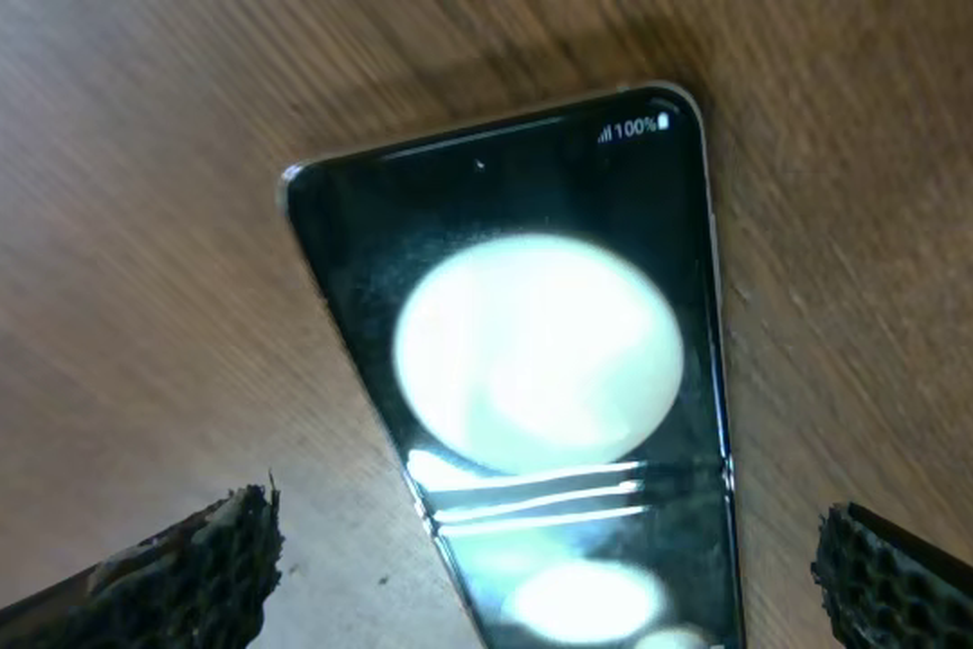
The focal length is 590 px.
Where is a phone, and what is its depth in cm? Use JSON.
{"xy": [505, 235], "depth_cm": 10.3}
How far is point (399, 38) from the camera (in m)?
0.095
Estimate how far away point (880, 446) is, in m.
0.133
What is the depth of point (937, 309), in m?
0.117
